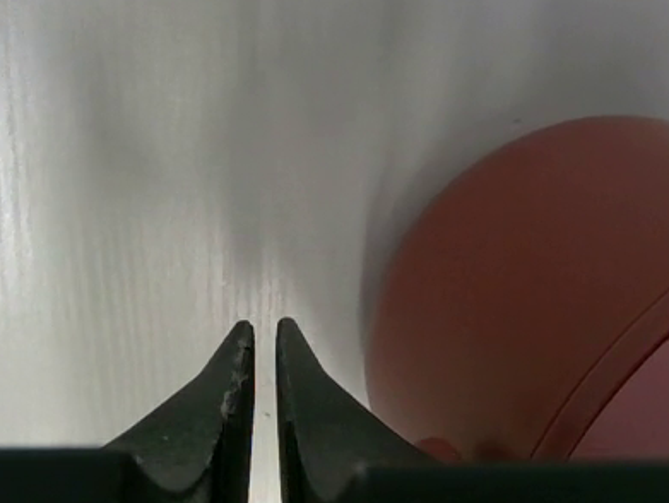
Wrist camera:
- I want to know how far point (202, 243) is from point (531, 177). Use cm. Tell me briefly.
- About 9.2 cm.
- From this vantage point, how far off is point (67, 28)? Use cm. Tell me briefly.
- Roughly 15.5 cm from the viewpoint.
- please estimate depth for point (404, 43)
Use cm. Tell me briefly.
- 18.9 cm.
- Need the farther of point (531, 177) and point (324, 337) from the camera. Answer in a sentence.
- Point (324, 337) is the farther one.
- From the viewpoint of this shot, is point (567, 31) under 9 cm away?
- no
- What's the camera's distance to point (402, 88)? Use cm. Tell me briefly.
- Roughly 19.4 cm.
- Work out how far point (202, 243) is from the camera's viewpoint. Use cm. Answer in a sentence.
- I'd estimate 19.0 cm.
